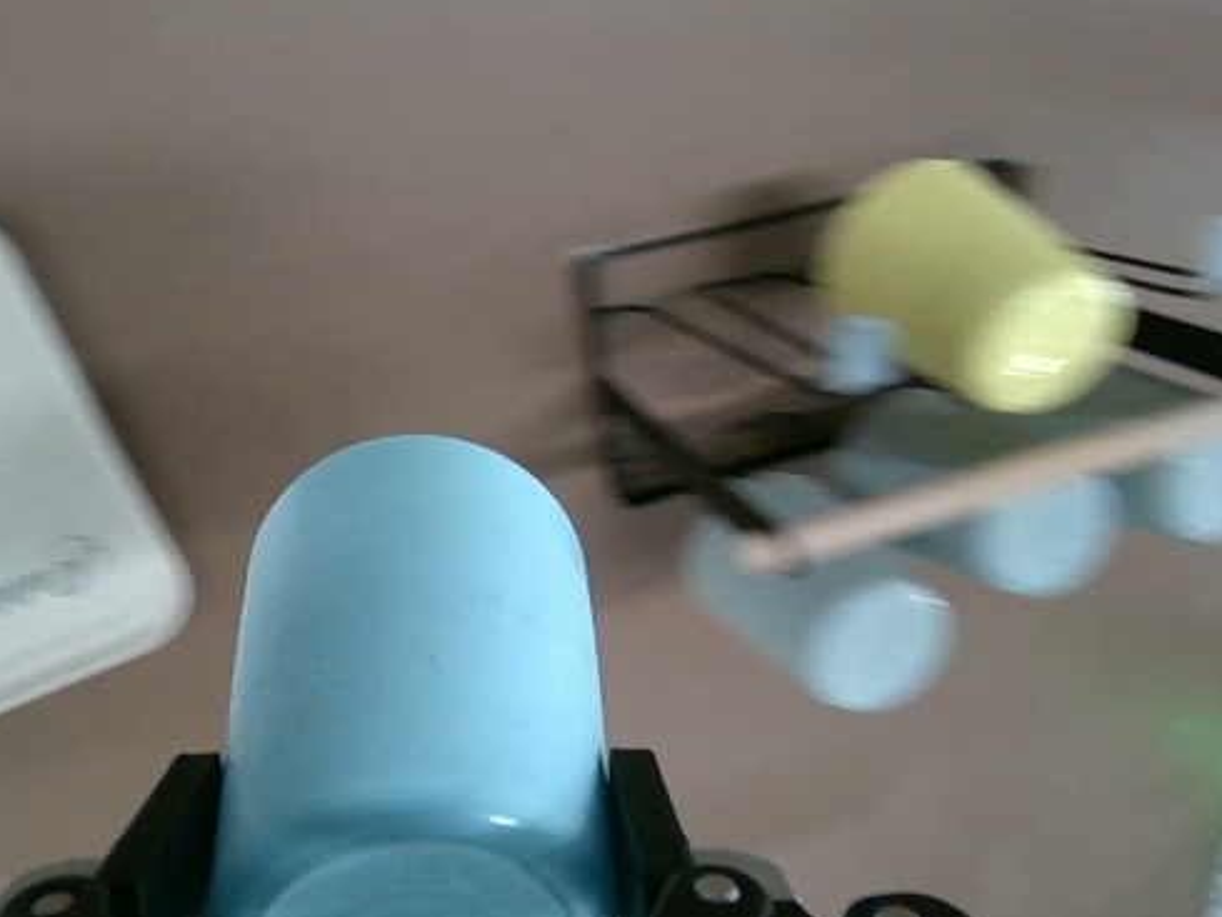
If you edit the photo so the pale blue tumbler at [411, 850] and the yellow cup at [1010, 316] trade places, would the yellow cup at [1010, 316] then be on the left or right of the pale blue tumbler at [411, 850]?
Left.

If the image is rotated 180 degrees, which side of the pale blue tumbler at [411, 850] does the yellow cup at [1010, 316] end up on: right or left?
Left.

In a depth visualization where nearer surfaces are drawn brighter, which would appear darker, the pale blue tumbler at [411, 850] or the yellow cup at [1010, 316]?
The yellow cup.

